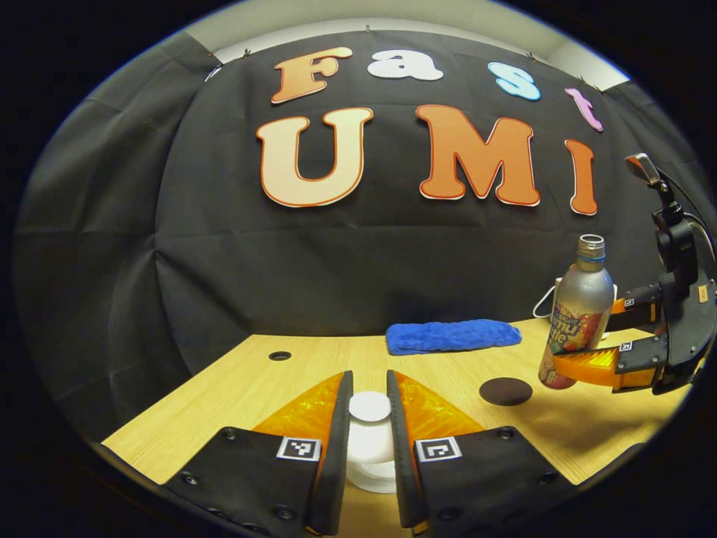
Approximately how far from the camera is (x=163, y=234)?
51.6 cm

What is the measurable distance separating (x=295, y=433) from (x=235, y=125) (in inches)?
32.46

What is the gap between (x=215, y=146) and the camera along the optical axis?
54.4cm

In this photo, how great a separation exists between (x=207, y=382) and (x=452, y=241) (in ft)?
2.232

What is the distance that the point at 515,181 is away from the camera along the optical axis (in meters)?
0.515

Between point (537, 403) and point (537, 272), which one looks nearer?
point (537, 403)

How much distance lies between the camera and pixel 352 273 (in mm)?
628

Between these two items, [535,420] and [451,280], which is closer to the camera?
[535,420]

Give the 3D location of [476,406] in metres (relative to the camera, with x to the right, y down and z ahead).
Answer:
(0.185, 0.246, 0.283)

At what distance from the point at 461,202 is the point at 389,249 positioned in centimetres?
23.8

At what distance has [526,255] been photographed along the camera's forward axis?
1.849ft

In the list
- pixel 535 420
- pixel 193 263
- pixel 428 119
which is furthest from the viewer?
pixel 193 263

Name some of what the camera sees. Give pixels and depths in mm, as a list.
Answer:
- dark round coaster (505, 391): 303 mm
- white round porcelain teacup lid (370, 430): 88 mm

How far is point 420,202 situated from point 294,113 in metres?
0.476

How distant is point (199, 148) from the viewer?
20.92 inches

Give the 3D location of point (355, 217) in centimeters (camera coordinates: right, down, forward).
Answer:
(-0.7, -14.8, 59.7)

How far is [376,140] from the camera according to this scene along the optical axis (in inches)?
21.56

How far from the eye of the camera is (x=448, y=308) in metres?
0.627
